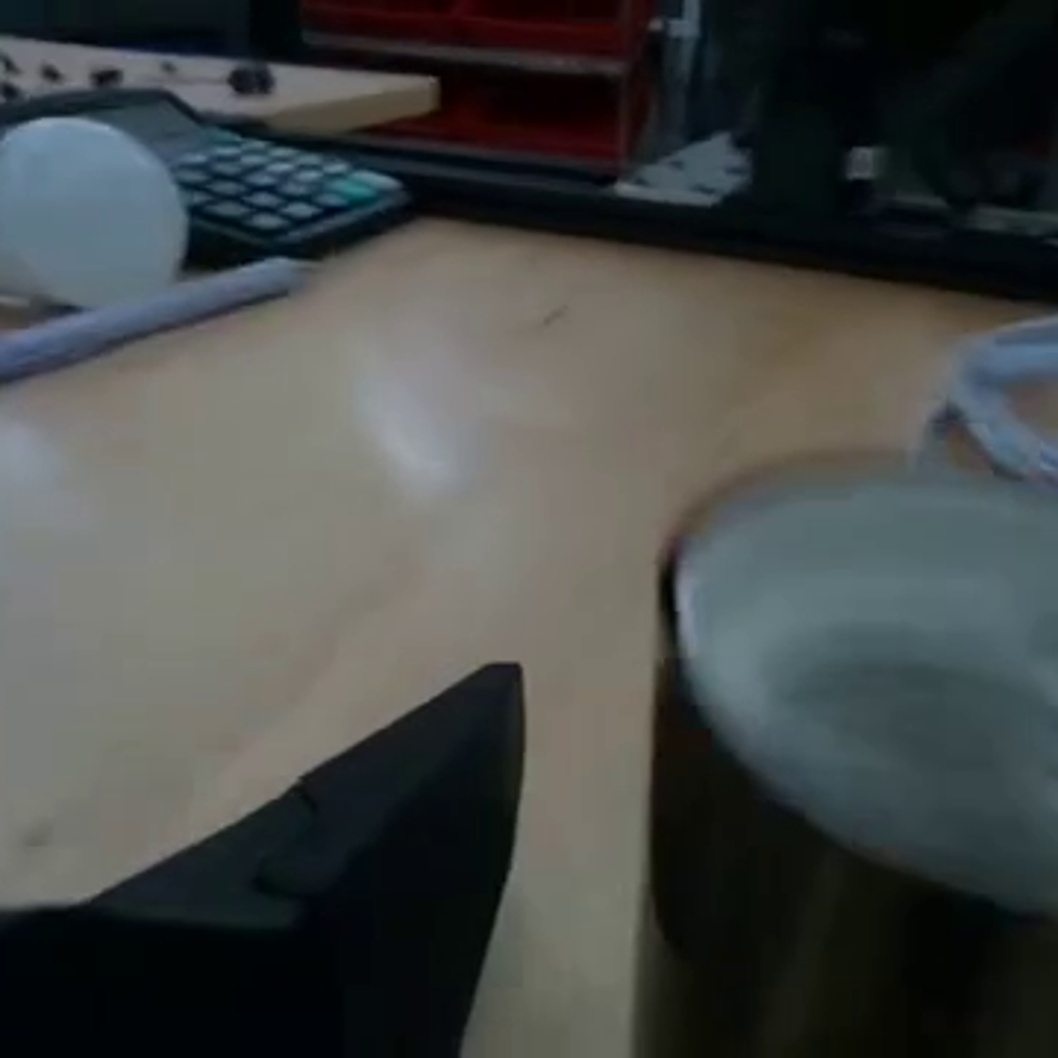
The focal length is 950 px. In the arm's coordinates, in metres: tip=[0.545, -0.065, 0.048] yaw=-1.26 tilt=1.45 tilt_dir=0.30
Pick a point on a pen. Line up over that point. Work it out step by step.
Pen: pixel (92, 327)
Going straight down, the gripper lands at: (711, 958)
Error right in the image ≈ -0.191 m
Error up in the image ≈ 0.205 m
Image right, in the arm's axes = (cos(yaw), sin(yaw)) = (cos(-1.26), sin(-1.26)) = (0.306, -0.952)
Image up, in the arm's axes = (-sin(yaw), cos(yaw)) = (0.952, 0.306)
Move = error right * image right + error up * image up = -0.191 * (0.306, -0.952) + 0.205 * (0.952, 0.306) = (0.137, 0.245) m
Target = tip + move = (0.545, -0.065) + (0.137, 0.245) = (0.682, 0.180) m
Distance to move = sqrt(0.137^2 + 0.245^2) = 0.281 m
Lined up before the move (within 0.02 m)? 0.281 >= 0.02, so no
